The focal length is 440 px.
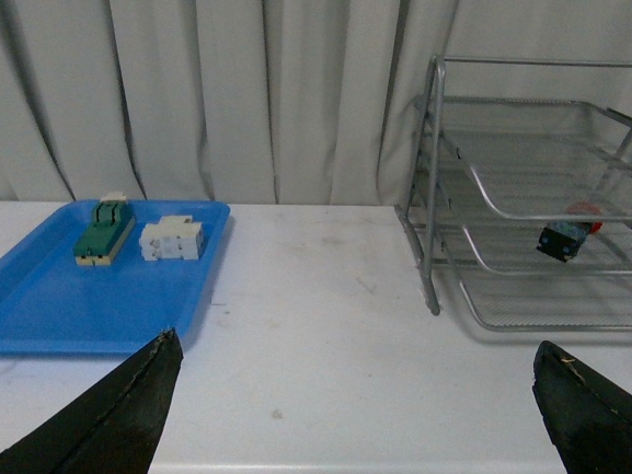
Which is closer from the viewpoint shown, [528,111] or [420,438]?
[420,438]

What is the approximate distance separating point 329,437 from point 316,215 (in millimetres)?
416

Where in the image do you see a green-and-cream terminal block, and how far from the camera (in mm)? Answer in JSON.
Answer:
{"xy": [104, 233], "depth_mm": 596}

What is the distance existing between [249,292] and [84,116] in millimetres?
380

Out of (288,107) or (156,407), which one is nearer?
(156,407)

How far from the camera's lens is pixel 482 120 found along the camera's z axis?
26.10 inches

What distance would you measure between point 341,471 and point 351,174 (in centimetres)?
46.8

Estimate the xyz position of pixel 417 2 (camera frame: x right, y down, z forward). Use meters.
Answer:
(0.132, -0.304, 0.570)

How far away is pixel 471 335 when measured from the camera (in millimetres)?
486

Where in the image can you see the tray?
[60, 305]

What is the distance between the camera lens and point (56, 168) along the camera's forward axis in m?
0.711

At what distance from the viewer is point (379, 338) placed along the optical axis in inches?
18.78

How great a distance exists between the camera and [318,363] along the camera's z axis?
1.457ft

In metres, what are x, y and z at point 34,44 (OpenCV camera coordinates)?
(-0.387, -0.265, 0.595)

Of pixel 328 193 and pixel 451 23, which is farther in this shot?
pixel 328 193

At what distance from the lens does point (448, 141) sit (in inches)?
19.30

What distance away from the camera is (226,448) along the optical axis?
357 millimetres

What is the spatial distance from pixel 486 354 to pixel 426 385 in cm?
8.6

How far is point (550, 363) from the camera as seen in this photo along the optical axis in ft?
0.303

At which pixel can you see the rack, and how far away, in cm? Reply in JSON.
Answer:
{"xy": [432, 195], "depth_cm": 52.9}

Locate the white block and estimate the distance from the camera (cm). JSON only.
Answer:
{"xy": [171, 240], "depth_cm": 58.2}
